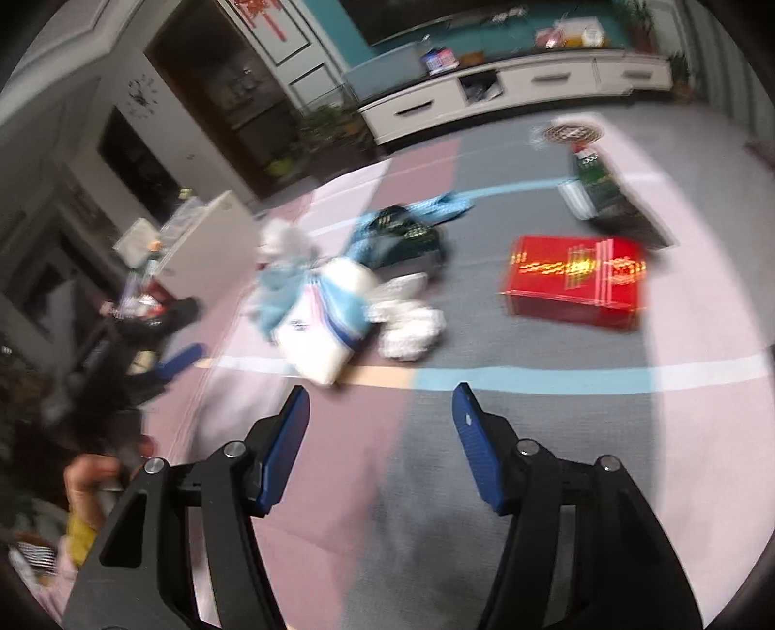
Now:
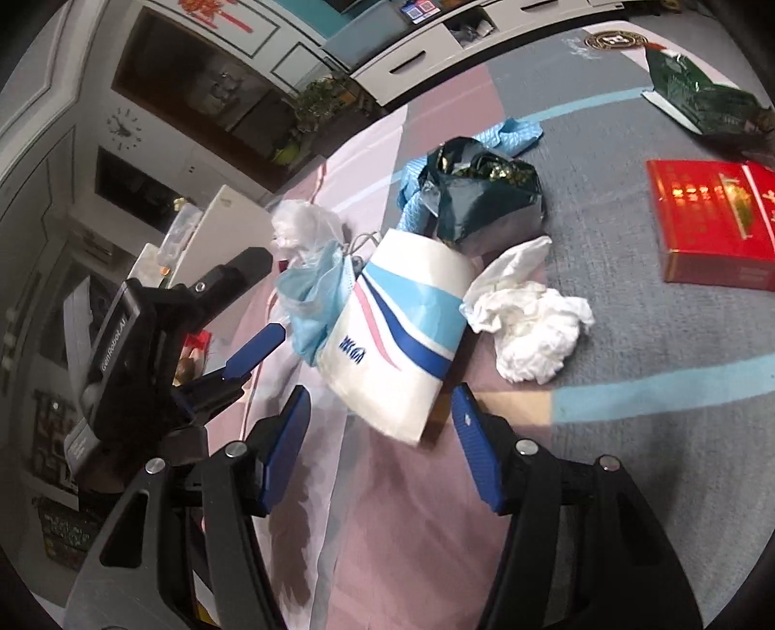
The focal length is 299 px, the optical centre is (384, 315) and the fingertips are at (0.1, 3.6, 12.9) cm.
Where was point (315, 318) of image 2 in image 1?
[279, 305]
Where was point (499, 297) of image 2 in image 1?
[388, 304]
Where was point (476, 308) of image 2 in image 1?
[373, 308]
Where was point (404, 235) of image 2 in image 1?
[346, 261]
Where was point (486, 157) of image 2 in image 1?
[412, 222]
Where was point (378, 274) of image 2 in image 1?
[323, 283]
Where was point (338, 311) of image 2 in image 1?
[294, 302]
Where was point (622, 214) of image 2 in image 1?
[501, 270]
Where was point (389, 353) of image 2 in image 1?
[321, 329]
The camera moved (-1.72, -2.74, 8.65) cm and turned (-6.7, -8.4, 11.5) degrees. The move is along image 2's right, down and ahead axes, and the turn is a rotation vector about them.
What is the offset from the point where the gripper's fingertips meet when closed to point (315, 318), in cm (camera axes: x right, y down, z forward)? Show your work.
Match in image 1: (279, 305)
Lens distortion: small
Corrected for the turn = (279, 305) rotated by (6.7, 8.4, -11.5) degrees = (322, 287)
Shift in y = 287 - 318 = -31 px
Pixels from centre = 287 - 315 = -28 px
Depth = (focal length * move down - pixels from centre * move ahead) / shift = (299 * (-2.74) - (-28) * 8.65) / (-31) = (-819.26 - (-242.2)) / (-31) = -577.06 / (-31) = 18.6 cm
Right of the camera = (x - centre x) * depth / focal length = (315 - 384) * 18.6 / 299 = -4.3 cm
Down from the camera = (y - centre y) * depth / focal length = (318 - 315) * 18.6 / 299 = 0.2 cm
From the fingertips = (right, down, depth) - fingertips = (-4.3, 0.2, 18.6) - (0.1, 3.6, 12.9) = (-4.4, -3.4, 5.7) cm
Is that point where the fingertips would close? no
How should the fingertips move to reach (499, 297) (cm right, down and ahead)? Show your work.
Match in image 1: (388, 304)
Lens distortion: too large to triangulate
Depth ≈ 11.4 cm
Right of the camera ≈ 4.7 cm
Down from the camera ≈ -0.7 cm
From the fingertips = (right, down, depth) - fingertips = (4.7, -0.7, 11.4) - (0.1, 3.6, 12.9) = (4.6, -4.3, -1.5) cm
Is that point where the fingertips would close? no
